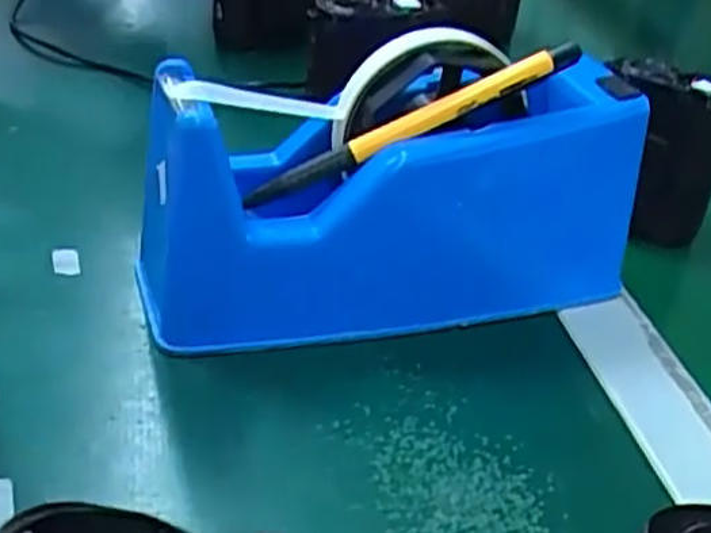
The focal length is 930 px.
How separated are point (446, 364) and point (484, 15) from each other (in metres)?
0.447

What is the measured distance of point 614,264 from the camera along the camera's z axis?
419 millimetres

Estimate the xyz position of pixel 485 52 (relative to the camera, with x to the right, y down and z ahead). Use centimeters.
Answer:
(5.3, -8.7, 37.7)

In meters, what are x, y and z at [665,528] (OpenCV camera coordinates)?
(0.066, 0.056, 0.198)

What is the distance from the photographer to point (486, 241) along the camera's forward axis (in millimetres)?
391

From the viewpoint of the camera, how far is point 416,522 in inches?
11.81

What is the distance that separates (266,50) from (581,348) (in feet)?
1.153

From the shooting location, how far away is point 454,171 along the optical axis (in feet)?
1.196

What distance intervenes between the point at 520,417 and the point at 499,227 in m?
0.083

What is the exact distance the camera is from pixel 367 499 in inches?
12.07

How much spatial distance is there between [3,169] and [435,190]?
0.245m

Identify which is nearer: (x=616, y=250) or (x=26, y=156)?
(x=616, y=250)

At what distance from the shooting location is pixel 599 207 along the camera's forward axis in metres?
0.402

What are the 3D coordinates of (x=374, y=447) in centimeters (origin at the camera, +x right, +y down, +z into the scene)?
(0.7, 6.3, 32.7)

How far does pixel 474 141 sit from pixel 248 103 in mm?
88

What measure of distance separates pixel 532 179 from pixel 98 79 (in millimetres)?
315

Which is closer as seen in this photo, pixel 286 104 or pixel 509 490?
pixel 509 490

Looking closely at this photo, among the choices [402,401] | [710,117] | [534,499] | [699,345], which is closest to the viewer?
[534,499]

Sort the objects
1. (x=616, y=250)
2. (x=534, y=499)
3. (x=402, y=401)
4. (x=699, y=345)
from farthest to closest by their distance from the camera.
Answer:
(x=699, y=345) > (x=616, y=250) > (x=402, y=401) > (x=534, y=499)

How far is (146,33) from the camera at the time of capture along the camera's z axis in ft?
2.491

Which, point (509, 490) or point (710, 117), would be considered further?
point (710, 117)

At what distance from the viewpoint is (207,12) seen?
764 mm

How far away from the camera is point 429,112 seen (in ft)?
1.184
